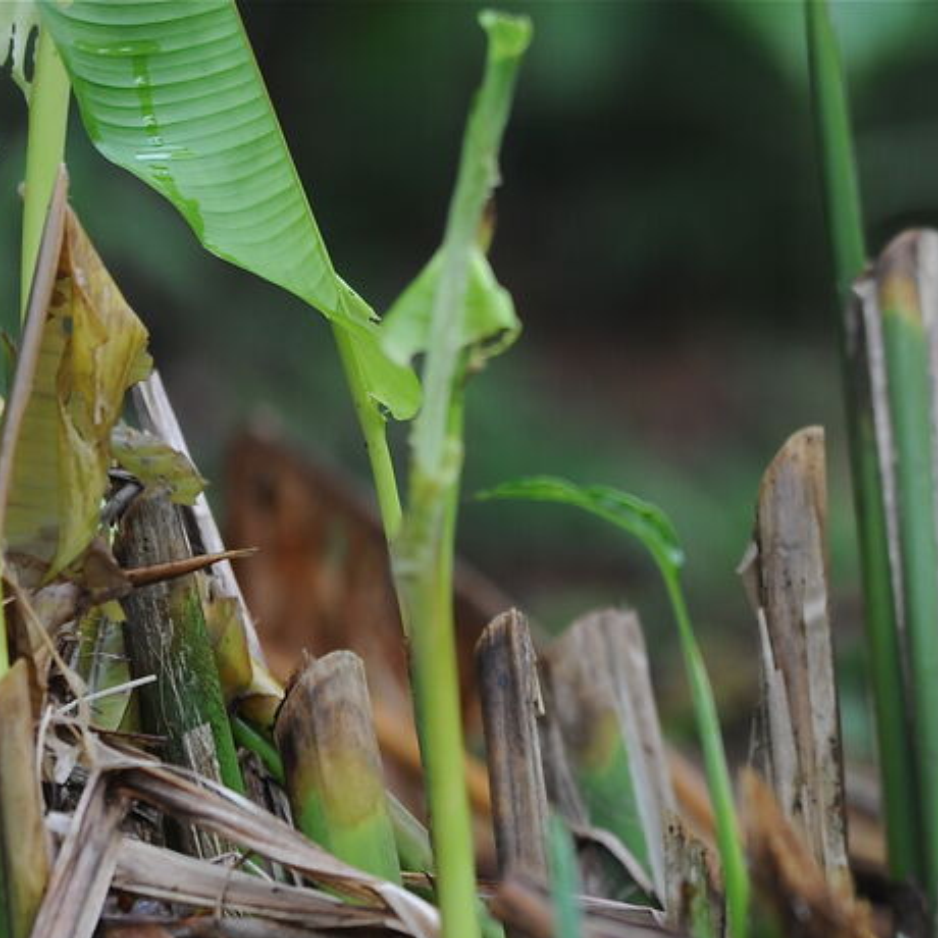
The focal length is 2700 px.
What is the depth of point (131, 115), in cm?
135.9
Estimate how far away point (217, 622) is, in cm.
152.5
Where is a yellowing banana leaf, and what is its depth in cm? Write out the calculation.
Position in the image: (68, 402)
Edge pixels: (45, 574), (80, 223)
Size in pixels = √((80 - 45)² + (574 - 223)²) = 353 px
True size ≈ 18.0 cm
Distance = focal length · true size / size in pixels = 2700 · 18.0 / 353 = 137.7 cm
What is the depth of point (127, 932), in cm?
132.7
